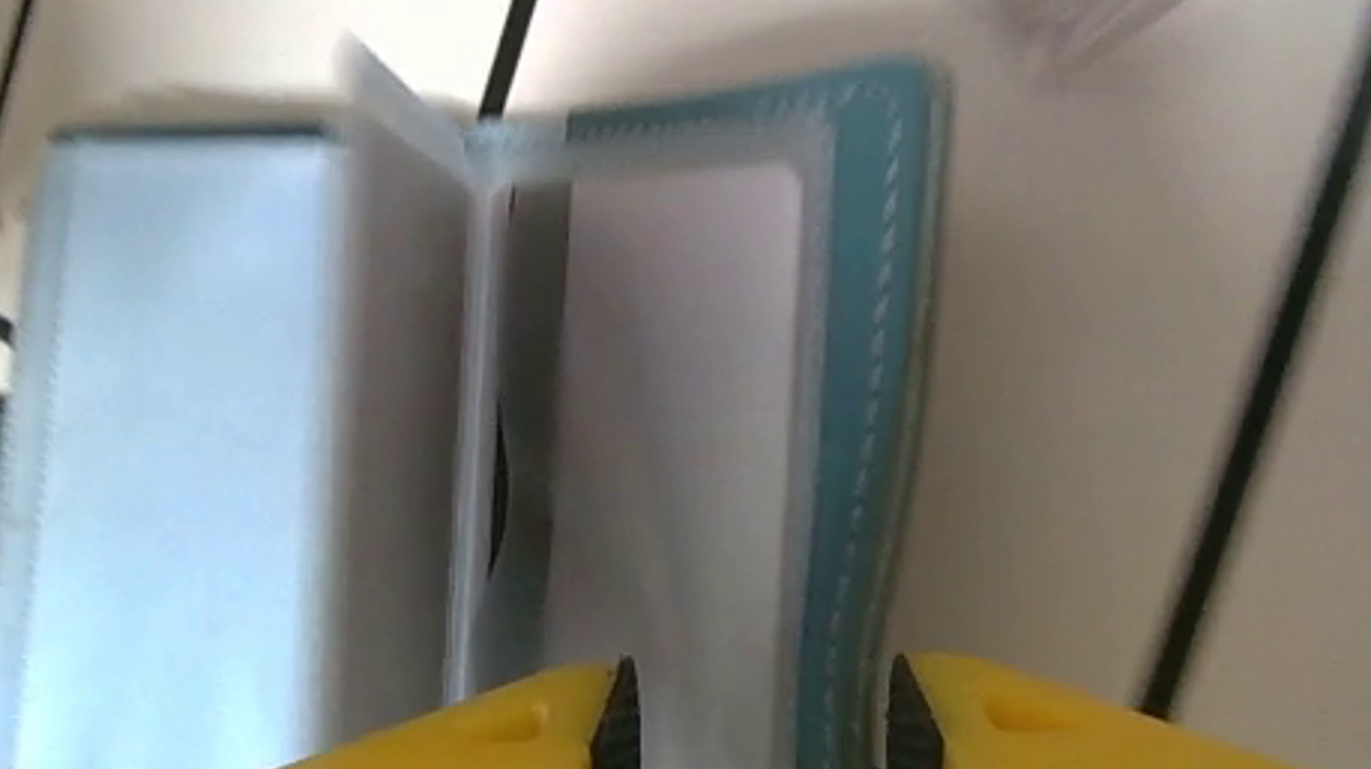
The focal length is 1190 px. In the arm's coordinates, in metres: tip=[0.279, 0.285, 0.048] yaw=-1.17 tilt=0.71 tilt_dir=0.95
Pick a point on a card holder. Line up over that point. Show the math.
Card holder: pixel (636, 321)
Spot straight below the gripper: (906, 647)
Gap right in the picture ≈ -0.031 m
Gap up in the picture ≈ 0.037 m
Picture right, in the arm's axes = (cos(yaw), sin(yaw)) = (cos(-1.17), sin(-1.17)) = (0.390, -0.921)
Picture up, in the arm's axes = (-sin(yaw), cos(yaw)) = (0.921, 0.390)
Move = gap right * picture right + gap up * picture up = -0.031 * (0.390, -0.921) + 0.037 * (0.921, 0.390) = (0.022, 0.043) m
Target = tip + move = (0.279, 0.285) + (0.022, 0.043) = (0.301, 0.328) m
Length of the move = sqrt(0.022^2 + 0.043^2) = 0.048 m
Lined up already (within 0.02 m)? 0.048 >= 0.02, so no
